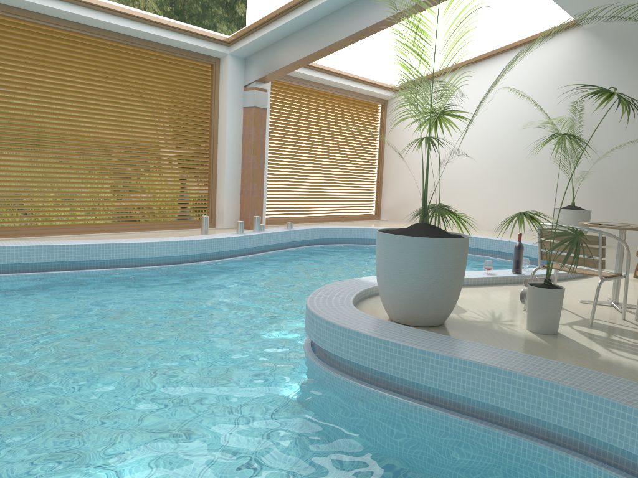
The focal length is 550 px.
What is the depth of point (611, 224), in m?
4.800
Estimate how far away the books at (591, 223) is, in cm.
487.7
